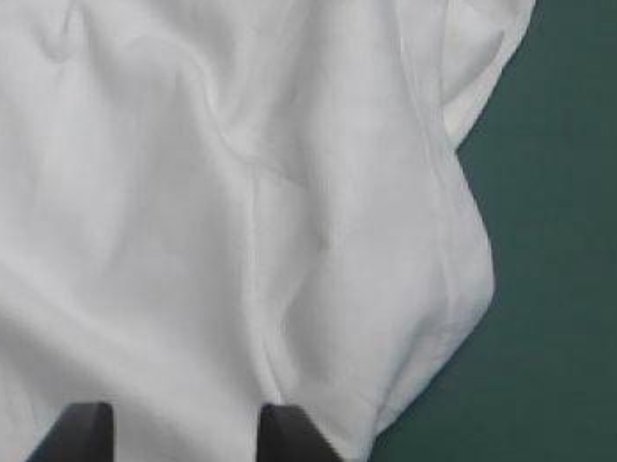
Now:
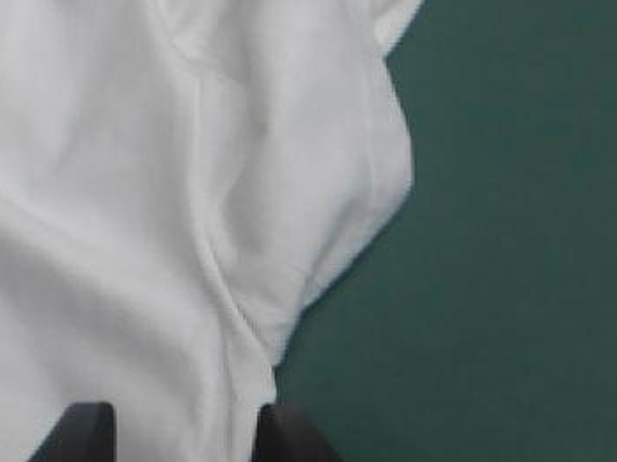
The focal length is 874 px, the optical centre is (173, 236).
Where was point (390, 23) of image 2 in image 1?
[462, 111]
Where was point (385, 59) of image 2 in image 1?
[457, 152]
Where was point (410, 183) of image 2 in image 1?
[492, 293]
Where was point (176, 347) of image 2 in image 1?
out of view
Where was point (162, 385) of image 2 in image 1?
out of view
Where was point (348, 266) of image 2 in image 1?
[420, 382]
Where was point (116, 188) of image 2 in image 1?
[168, 296]
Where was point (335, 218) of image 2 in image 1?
[405, 340]
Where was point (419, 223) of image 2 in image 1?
[498, 334]
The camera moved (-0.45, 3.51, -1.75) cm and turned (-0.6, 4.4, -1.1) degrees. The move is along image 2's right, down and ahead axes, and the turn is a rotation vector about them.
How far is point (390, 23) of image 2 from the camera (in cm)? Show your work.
In image 1: (462, 111)
Lens distortion: small
With the camera's turn undone = (462, 111) rotated by (0.6, -4.4, 1.1) degrees = (392, 109)
Disparity in y = 109 - 23 = 86 px
Pixels from centre = 109 - 236 = -127 px
Depth = (focal length * move down - pixels from centre * move ahead) / disparity = (874 * 3.51 - (-127) * (-1.75)) / 86 = (3067.74 - 222.25) / 86 = 2845.49 / 86 = 33.1 cm
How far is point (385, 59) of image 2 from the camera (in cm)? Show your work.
In image 1: (457, 152)
Lens distortion: small
With the camera's turn undone = (457, 152) rotated by (0.6, -4.4, 1.1) degrees = (386, 149)
Disparity in y = 149 - 59 = 90 px
Pixels from centre = 149 - 236 = -87 px
Depth = (focal length * move down - pixels from centre * move ahead) / disparity = (874 * 3.51 - (-87) * (-1.75)) / 90 = (3067.74 - 152.25) / 90 = 2915.49 / 90 = 32.4 cm
